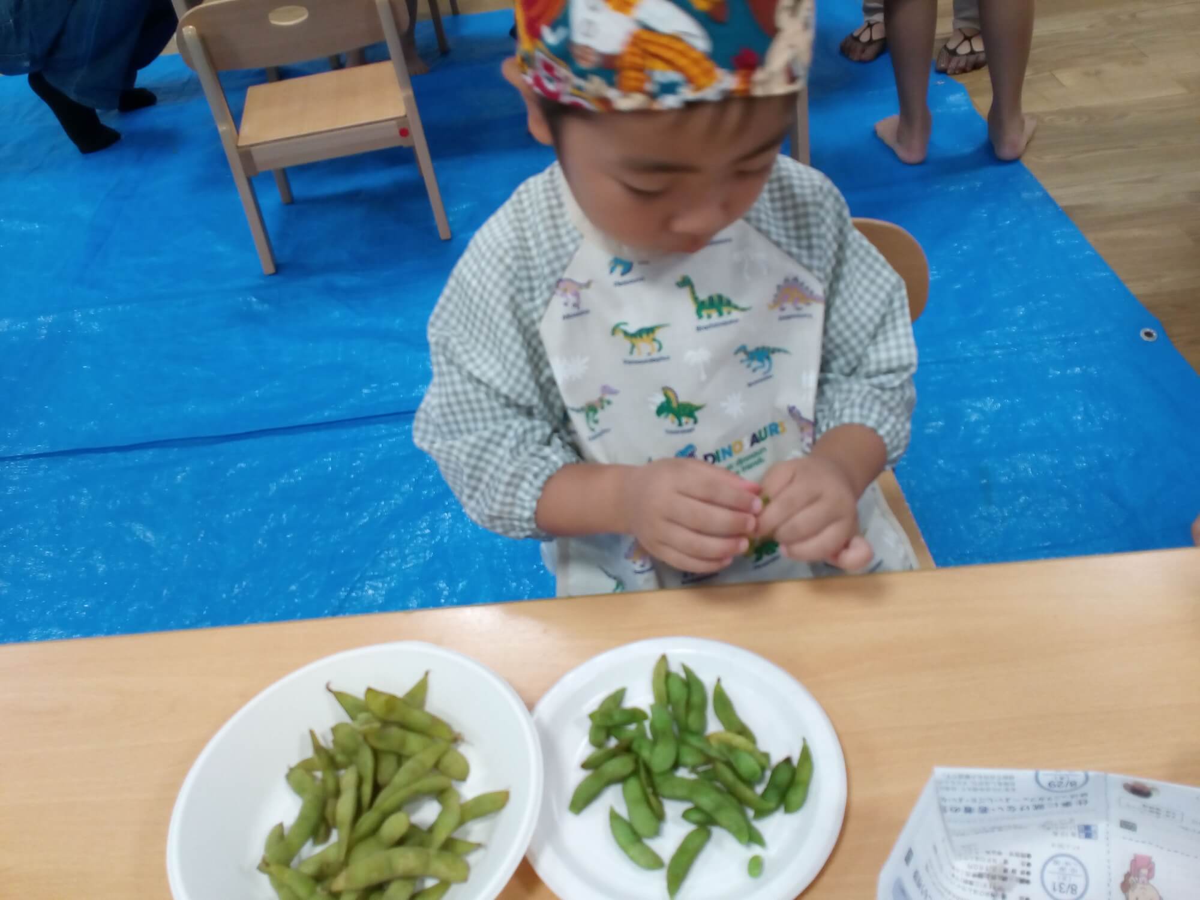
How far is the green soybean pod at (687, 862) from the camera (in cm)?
60.4
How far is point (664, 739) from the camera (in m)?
0.655
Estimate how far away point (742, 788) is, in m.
0.628
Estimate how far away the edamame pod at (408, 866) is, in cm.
59.0
